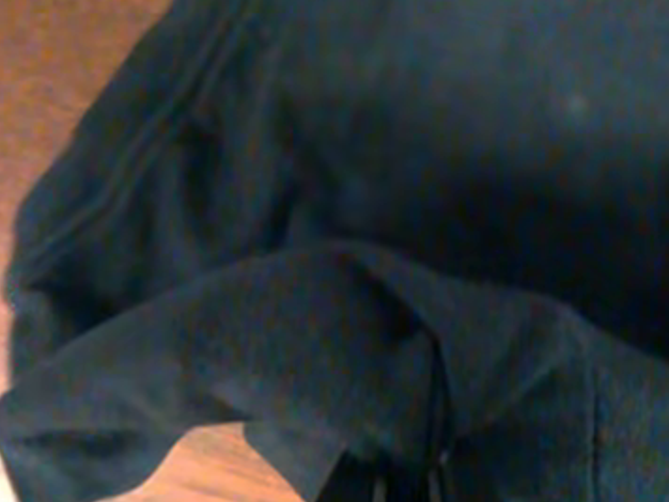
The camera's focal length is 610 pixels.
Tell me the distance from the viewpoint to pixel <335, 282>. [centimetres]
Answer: 15.8 cm
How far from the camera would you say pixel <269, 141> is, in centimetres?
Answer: 18.3 cm
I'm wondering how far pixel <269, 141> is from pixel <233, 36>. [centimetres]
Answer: 3.5 cm
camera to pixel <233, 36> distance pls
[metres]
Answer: 0.187 m
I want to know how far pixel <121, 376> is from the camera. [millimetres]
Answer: 159 mm
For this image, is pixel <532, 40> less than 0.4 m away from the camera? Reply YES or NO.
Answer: YES
